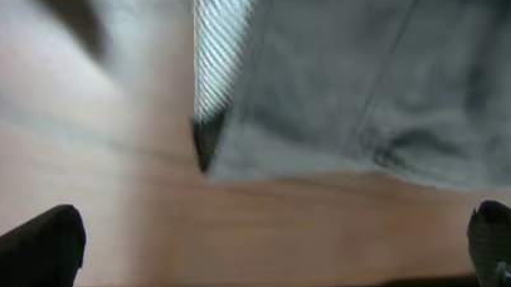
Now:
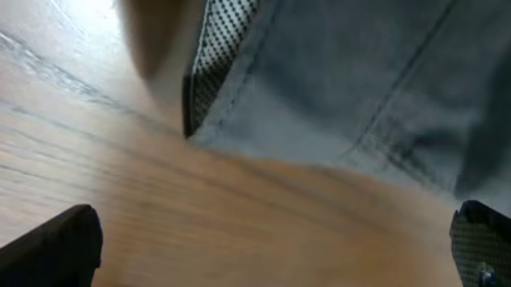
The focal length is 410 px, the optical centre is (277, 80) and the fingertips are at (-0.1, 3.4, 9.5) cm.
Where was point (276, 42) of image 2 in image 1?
[259, 93]
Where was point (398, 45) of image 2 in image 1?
[360, 75]
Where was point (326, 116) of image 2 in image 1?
[313, 139]
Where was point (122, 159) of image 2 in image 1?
[152, 190]
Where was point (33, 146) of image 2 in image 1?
[70, 193]
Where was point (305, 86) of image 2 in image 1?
[290, 120]
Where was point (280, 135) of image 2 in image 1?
[280, 160]
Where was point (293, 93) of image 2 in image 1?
[282, 128]
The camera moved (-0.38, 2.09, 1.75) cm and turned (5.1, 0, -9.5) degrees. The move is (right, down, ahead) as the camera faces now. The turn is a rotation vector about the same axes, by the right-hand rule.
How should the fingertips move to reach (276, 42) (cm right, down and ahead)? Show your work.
Match in image 1: (259, 93)
Lens distortion: small
Without the rotation = (259, 93) rotated by (-5.1, 0, 9.5) degrees = (254, 126)
Shift in y = 126 - 42 = 84 px
Pixels from centre = 126 - 80 = 46 px
Depth = (focal length * move down - pixels from centre * move ahead) / shift = (410 * 2.09 - 46 * 1.75) / 84 = (856.9 - 80.5) / 84 = 776.4 / 84 = 9.2 cm
Right of the camera = (x - centre x) * depth / focal length = (276 - 277) * 9.2 / 410 = 0.0 cm
Down from the camera = (y - centre y) * depth / focal length = (42 - 80) * 9.2 / 410 = -0.9 cm
Offset = (right, down, depth) - fingertips = (0.0, -0.9, 9.2) - (-0.1, 3.4, 9.5) = (0.1, -4.3, -0.3) cm
Would closing now pinch that exact spot? no
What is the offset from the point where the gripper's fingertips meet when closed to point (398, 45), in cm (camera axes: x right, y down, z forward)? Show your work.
Match in image 1: (360, 75)
Lens distortion: small
Without the rotation = (360, 75) rotated by (-5.1, 0, 9.5) degrees = (357, 125)
Shift in y = 125 - 45 = 80 px
Pixels from centre = 125 - 80 = 45 px
Depth = (focal length * move down - pixels from centre * move ahead) / shift = (410 * 2.09 - 45 * 1.75) / 80 = (856.9 - 78.75) / 80 = 778.15 / 80 = 9.7 cm
Right of the camera = (x - centre x) * depth / focal length = (398 - 277) * 9.7 / 410 = 2.9 cm
Down from the camera = (y - centre y) * depth / focal length = (45 - 80) * 9.7 / 410 = -0.8 cm
Offset = (right, down, depth) - fingertips = (2.9, -0.8, 9.7) - (-0.1, 3.4, 9.5) = (3.0, -4.2, 0.2) cm
Would closing now pinch that exact spot? no
